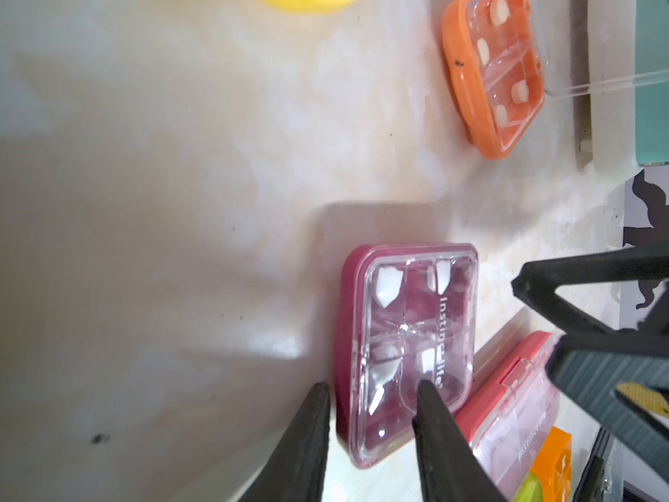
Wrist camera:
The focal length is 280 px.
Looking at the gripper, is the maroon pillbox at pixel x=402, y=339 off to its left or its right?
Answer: With respect to the fingers, the maroon pillbox at pixel x=402, y=339 is located on the right.
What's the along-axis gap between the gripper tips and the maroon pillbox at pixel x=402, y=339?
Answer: Along where the gripper points, the separation between its tips and the maroon pillbox at pixel x=402, y=339 is 1.8 cm.
